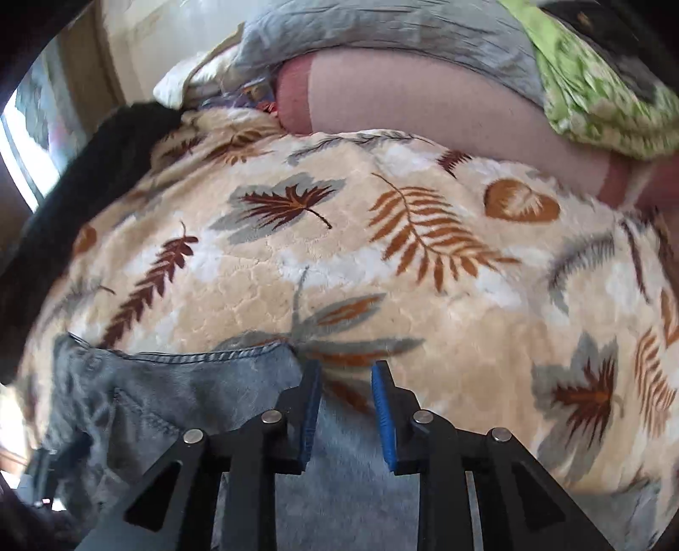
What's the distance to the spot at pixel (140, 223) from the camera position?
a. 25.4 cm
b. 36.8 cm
a
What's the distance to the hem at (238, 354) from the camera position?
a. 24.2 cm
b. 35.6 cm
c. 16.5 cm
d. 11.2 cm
c
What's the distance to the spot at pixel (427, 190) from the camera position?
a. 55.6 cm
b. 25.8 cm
b
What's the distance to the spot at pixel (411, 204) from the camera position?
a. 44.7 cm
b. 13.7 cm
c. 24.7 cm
c
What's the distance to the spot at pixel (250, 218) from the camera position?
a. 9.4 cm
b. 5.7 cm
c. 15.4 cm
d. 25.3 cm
d
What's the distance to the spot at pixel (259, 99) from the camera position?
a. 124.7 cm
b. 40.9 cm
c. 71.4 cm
b
